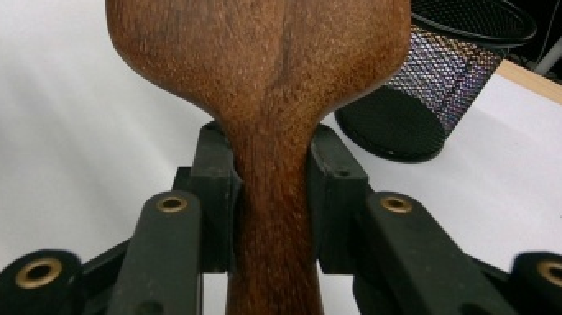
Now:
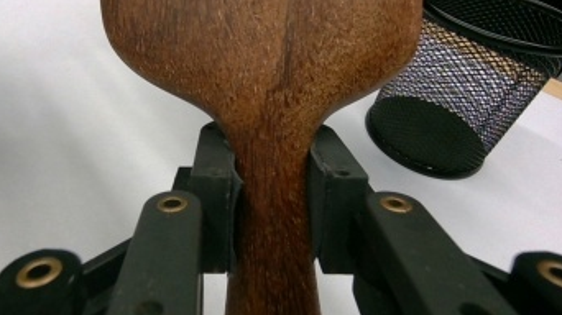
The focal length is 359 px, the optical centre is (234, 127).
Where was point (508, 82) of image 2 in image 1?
[458, 71]
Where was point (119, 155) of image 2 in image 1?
[95, 144]
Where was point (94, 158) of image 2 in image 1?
[71, 147]
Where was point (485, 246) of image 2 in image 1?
hidden
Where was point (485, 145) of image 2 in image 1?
[445, 130]
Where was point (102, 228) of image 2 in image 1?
[78, 213]
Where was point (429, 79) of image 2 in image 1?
hidden
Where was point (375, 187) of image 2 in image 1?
hidden
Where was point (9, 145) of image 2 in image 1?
out of view
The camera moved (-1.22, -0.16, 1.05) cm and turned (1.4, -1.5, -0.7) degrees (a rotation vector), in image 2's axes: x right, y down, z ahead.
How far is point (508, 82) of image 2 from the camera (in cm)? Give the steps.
Match in image 1: (458, 71)
Lens distortion: small
With the camera's turn undone = (458, 71) rotated by (-1.4, 1.5, 0.7) degrees = (471, 82)
Disparity in x = 471 − 508 = -37 px
Pixels from centre = 471 − 234 = 237 px
Depth = (focal length × move right − pixels from centre × move ahead) ÷ disparity = (359 × (-1.22) − 237 × 1.05) ÷ (-37) = (-437.98 − 248.85) ÷ (-37) = -686.83 ÷ (-37) = 18.6 cm
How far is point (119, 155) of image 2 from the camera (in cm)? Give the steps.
Match in image 1: (95, 144)
Lens distortion: small
With the camera's turn undone = (95, 144) rotated by (-1.4, 1.5, 0.7) degrees = (105, 151)
Disparity in x = 105 − 119 = -14 px
Pixels from centre = 105 − 234 = -129 px
Depth = (focal length × move right − pixels from centre × move ahead) ÷ disparity = (359 × (-1.22) − (-129) × 1.05) ÷ (-14) = (-437.98 − (-135.45)) ÷ (-14) = -302.53 ÷ (-14) = 21.6 cm
